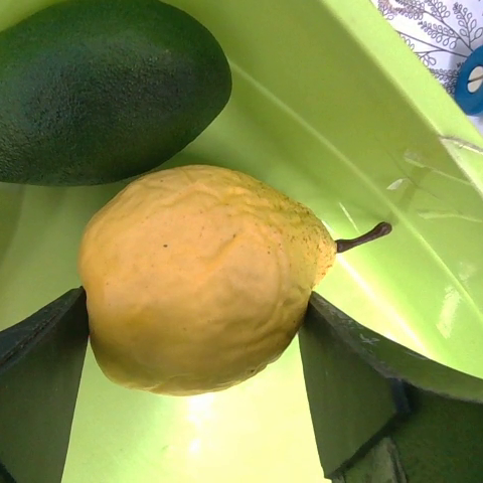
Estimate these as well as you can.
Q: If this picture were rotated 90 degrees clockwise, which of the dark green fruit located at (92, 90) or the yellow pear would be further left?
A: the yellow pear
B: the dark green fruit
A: A
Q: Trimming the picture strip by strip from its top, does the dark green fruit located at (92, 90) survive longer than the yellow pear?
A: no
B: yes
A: A
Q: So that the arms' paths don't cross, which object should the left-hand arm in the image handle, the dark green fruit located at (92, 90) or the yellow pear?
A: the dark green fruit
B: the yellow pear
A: A
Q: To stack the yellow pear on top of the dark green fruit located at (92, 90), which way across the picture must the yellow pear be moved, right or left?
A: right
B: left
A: B
